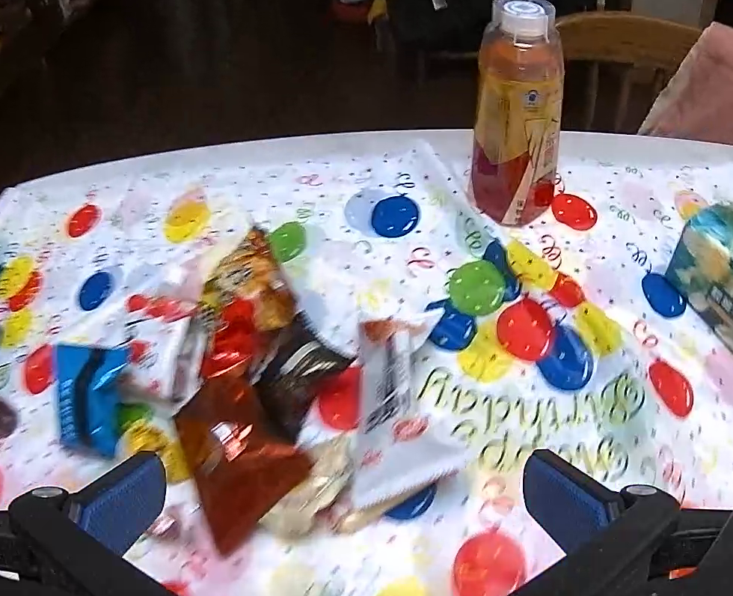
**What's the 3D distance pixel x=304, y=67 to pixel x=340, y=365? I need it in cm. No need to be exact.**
200

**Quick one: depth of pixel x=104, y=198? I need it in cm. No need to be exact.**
54

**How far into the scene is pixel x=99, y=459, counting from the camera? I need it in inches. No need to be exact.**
14

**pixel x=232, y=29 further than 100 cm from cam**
Yes

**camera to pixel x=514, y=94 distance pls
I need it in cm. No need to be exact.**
36

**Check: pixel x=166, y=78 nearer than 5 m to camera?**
Yes

